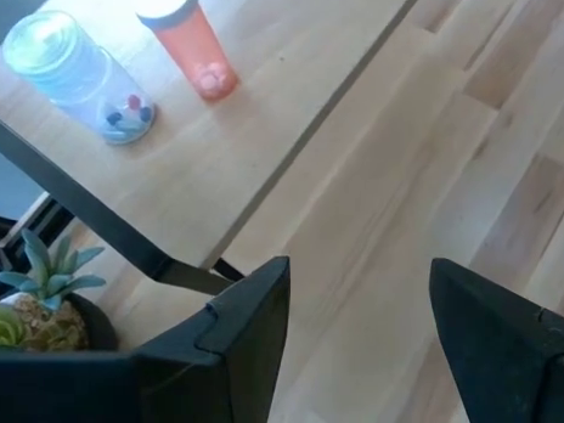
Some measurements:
Prompt: If I pad the canvas so the plant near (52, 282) ends up centred, which side needs the extra padding, left or right?
Response: left

Prompt: Is the small white-capped plastic bottle near (52, 54) farther from the right or left edge of the photo?
Response: right

Prompt: Does the plant miss out on being the less distant of it and the small white-capped plastic bottle near (52, 54) from the lens?
Response: yes

Prompt: Assuming they are the same real size, which would fill more of this camera's frame, the small white-capped plastic bottle near (52, 54) or the plant?
Response: the small white-capped plastic bottle

Prompt: In a NumPy image array indexed as img[row, col] with row 0 at the top, is the row index of the plant larger than that of the small white-capped plastic bottle near (52, 54)?
Response: yes

Prompt: Taking the top-left corner as the origin, which would have the maximum y pixel coordinate, the plant or the small white-capped plastic bottle near (52, 54)?
Response: the plant

